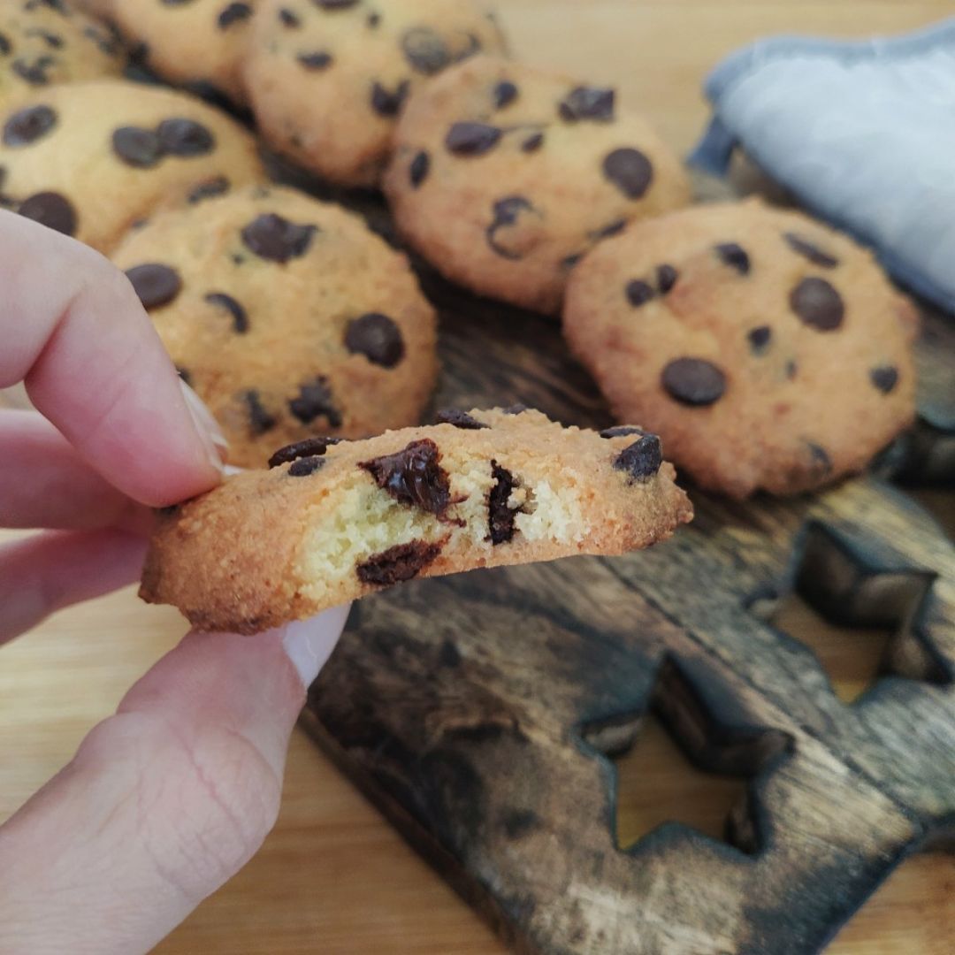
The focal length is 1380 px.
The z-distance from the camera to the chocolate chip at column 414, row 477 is 16.1 centimeters.
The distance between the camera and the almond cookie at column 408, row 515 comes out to 16.6 centimeters.
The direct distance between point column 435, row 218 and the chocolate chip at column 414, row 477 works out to 10.7 centimeters.
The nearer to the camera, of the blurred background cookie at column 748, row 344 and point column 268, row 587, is point column 268, row 587.
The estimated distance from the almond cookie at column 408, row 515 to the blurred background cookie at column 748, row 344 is 8.9 centimeters.
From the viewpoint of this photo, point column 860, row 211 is 28.1 centimeters away.
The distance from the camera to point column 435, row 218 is 25.6 centimeters.
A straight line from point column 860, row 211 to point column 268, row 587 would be 17.1 centimeters long.
